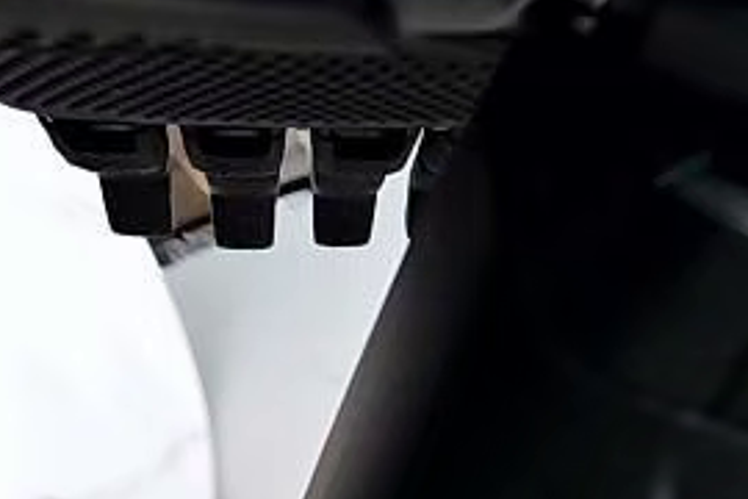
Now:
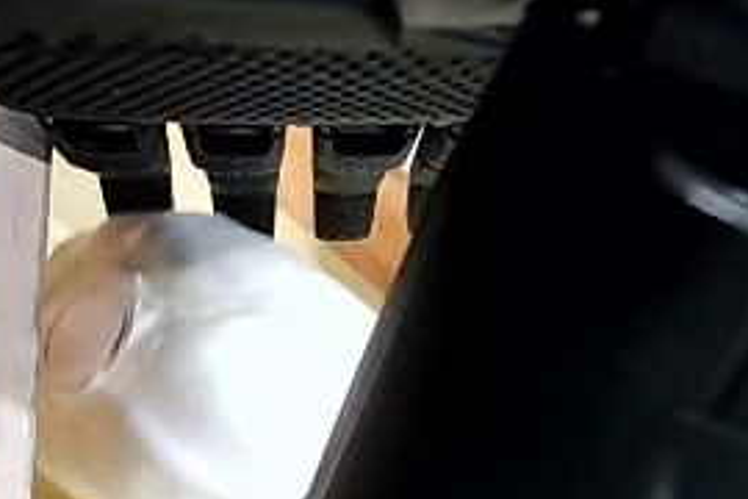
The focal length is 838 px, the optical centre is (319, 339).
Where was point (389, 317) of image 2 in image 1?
on the gripper
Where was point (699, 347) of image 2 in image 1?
on the gripper
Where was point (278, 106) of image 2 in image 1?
on the gripper
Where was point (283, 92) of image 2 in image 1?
on the gripper
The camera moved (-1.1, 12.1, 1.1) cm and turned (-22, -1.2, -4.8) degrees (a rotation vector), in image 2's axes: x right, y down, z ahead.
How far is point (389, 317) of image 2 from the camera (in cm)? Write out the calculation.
Match in image 1: it moves with the camera, so can't triangulate
Depth by eye ~ 5.7 cm
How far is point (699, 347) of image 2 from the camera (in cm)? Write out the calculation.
Match in image 1: it moves with the camera, so can't triangulate
Depth by eye ~ 4.6 cm
